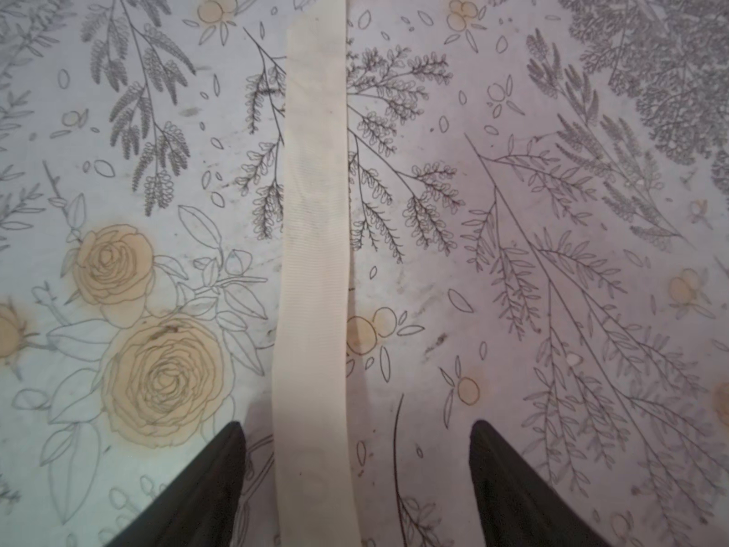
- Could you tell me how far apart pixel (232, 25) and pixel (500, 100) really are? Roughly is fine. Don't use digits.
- One hundred sixteen millimetres.
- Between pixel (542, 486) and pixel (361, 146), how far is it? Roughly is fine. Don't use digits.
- One hundred twelve millimetres.
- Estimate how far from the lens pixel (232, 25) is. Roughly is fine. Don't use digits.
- One hundred twenty-three millimetres.
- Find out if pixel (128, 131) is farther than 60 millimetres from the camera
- Yes.
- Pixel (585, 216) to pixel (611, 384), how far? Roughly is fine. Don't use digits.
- Sixty-one millimetres.
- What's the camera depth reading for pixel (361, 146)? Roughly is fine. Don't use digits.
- One hundred twenty-one millimetres.
